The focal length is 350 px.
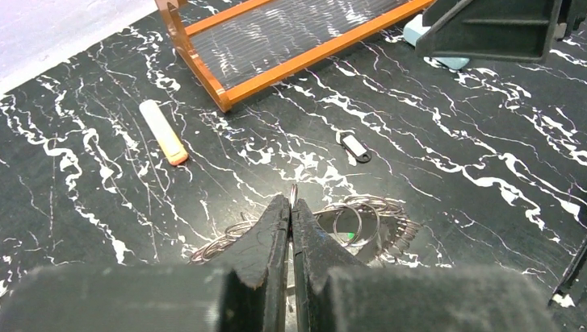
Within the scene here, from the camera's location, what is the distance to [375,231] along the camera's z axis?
387 mm

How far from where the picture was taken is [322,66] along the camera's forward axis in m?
0.51

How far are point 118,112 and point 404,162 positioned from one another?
392 mm

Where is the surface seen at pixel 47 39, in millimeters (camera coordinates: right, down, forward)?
(-392, -202, 549)

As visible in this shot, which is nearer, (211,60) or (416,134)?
(416,134)

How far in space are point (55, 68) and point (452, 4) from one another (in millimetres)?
577

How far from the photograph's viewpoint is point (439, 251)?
1.160ft

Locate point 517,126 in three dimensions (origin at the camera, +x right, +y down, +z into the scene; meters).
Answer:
(0.281, -0.050, 0.431)

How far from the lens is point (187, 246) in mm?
374

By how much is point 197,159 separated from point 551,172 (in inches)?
16.38

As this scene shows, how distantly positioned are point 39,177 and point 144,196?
14.8cm

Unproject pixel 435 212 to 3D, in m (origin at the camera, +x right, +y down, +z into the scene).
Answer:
(0.154, 0.050, 0.376)

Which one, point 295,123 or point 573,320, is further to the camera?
point 295,123

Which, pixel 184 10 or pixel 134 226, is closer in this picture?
pixel 134 226

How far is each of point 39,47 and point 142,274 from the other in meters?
0.68

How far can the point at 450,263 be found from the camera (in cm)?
34.6

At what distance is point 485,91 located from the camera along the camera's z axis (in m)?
0.46

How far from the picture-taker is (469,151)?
0.42 meters

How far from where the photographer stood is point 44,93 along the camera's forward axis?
522mm

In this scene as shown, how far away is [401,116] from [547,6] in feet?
0.82

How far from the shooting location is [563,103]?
44.5 cm

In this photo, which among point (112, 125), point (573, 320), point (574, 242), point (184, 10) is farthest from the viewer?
point (184, 10)

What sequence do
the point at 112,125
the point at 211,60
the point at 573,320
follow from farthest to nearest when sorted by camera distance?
the point at 211,60 > the point at 112,125 > the point at 573,320
